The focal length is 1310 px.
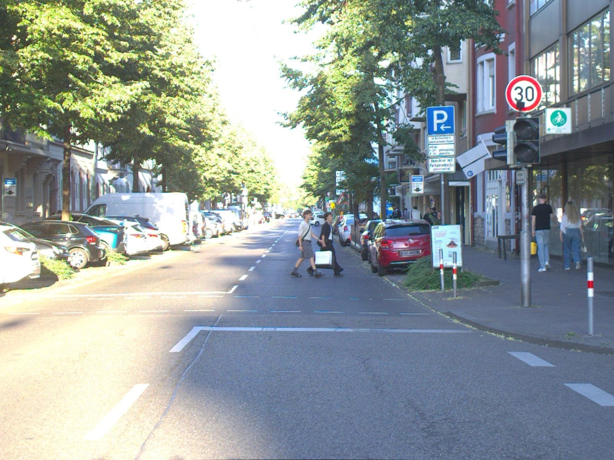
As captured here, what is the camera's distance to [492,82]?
48.7m

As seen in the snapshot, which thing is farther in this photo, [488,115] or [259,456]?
[488,115]

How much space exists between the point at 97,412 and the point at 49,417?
1.23ft

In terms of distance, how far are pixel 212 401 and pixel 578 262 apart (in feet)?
75.4

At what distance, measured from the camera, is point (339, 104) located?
55.5 m

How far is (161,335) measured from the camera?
1659 cm

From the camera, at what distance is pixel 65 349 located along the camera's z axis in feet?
49.1

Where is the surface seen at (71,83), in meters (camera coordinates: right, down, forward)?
(-6.30, -3.90, 35.09)

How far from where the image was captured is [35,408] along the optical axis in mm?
10228

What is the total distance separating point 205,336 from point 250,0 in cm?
2117

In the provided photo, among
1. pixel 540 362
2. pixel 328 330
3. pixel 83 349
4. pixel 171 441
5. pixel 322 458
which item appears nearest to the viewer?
pixel 322 458

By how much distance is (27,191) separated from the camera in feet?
174

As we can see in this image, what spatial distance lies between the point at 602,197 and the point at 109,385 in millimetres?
23587

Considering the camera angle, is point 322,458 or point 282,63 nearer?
point 322,458

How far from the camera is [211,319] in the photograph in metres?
19.1

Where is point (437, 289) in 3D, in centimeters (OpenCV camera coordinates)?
(271, 123, 2725)

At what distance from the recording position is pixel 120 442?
863 cm

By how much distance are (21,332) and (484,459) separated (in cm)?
1058

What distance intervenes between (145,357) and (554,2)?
94.7 ft

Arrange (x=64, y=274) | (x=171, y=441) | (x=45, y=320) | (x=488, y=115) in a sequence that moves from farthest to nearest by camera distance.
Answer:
(x=488, y=115)
(x=64, y=274)
(x=45, y=320)
(x=171, y=441)

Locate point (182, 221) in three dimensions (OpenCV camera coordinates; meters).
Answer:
(-5.57, -0.37, 58.49)

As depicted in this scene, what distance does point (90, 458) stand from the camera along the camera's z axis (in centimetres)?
805

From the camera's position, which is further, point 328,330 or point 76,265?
point 76,265
